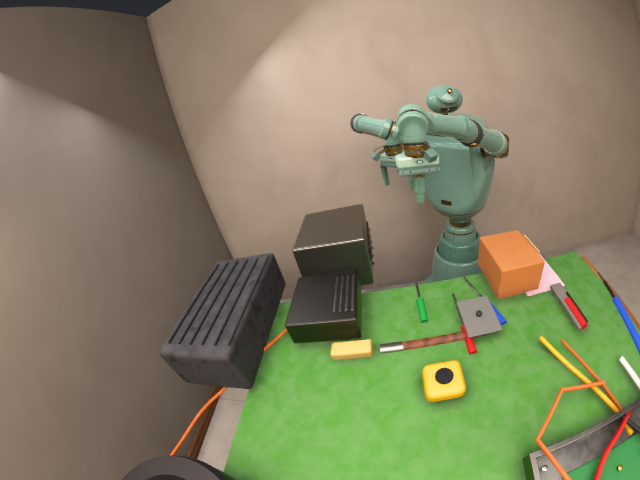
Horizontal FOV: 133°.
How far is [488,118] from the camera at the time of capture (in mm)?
1403

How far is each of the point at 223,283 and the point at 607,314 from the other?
1426 mm

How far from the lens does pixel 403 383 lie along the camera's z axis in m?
0.673

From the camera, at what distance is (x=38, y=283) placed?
647 mm

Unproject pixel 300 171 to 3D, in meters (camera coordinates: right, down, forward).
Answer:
(-0.127, -0.447, 1.757)

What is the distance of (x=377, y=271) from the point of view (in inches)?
82.46

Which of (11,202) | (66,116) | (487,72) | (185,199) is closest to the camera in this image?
(11,202)

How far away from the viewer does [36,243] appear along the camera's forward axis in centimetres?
66.0

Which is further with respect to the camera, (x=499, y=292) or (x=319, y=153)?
(x=319, y=153)

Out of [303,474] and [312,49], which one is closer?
[303,474]

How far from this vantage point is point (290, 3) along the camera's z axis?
119.6 cm

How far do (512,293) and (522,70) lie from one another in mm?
1469

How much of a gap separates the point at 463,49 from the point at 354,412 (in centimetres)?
186.3

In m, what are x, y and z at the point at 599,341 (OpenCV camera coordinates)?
(0.861, 0.313, 0.491)

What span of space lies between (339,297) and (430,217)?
119.0 cm

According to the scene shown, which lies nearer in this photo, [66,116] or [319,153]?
[66,116]

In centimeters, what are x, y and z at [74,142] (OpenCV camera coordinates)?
(-113.0, -44.9, 85.3)

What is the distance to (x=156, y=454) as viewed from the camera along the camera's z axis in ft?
3.077

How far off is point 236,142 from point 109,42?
1.106m

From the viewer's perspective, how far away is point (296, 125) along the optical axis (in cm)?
160.2

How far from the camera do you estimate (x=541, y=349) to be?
58.3 cm

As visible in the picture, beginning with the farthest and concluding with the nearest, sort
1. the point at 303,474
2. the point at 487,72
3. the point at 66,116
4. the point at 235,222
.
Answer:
the point at 235,222
the point at 487,72
the point at 66,116
the point at 303,474

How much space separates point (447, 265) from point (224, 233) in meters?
1.612
